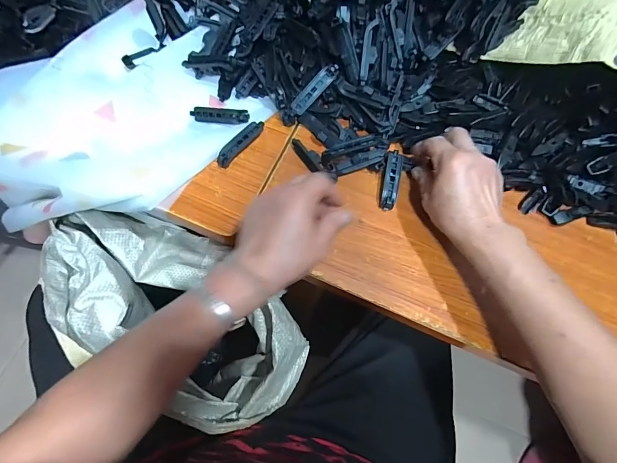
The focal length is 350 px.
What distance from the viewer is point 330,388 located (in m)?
0.470

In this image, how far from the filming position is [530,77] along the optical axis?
454 millimetres

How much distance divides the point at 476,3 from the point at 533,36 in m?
0.089

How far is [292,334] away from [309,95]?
29.5 centimetres

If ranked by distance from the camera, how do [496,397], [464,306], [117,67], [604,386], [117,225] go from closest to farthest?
[604,386]
[464,306]
[117,67]
[117,225]
[496,397]

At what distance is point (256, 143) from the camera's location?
45.2 cm

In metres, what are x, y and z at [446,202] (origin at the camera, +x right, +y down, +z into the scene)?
(0.135, -0.028, 0.349)

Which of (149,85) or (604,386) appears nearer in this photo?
(604,386)

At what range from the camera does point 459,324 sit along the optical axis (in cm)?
38.4

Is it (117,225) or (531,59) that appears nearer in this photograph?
(531,59)

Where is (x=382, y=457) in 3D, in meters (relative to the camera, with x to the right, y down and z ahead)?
(0.086, 0.262, 0.409)

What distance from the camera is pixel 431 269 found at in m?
0.406

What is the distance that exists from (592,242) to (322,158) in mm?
342

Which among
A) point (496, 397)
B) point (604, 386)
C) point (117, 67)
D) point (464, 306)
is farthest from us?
point (496, 397)

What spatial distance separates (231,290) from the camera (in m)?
0.284

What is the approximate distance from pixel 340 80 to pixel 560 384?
0.372 m

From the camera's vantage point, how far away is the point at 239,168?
0.436 metres

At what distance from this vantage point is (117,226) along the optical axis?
0.504 metres

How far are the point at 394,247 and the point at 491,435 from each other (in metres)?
0.799

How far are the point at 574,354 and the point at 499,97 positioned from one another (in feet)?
1.100

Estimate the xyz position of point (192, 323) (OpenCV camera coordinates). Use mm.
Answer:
(-92, 72, 273)

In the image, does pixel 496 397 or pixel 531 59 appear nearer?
pixel 531 59

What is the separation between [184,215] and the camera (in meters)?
0.406
